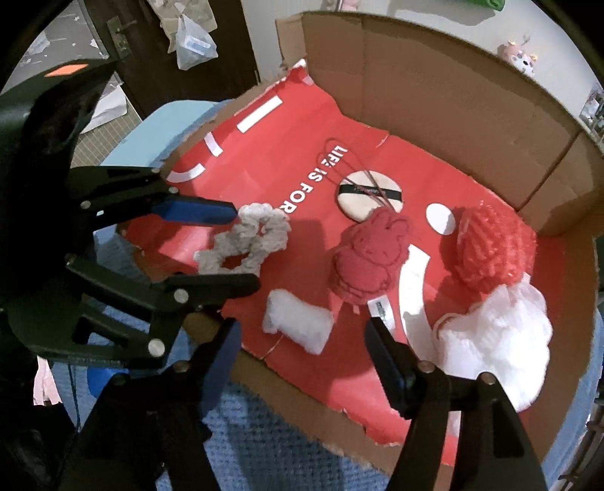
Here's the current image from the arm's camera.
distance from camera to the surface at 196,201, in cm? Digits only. 13.4
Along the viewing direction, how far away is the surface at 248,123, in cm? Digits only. 19.0
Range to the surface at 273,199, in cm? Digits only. 19.7
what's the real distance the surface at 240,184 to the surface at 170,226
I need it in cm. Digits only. 7.2
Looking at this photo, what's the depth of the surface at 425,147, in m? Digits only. 0.201
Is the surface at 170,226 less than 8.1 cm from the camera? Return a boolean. False
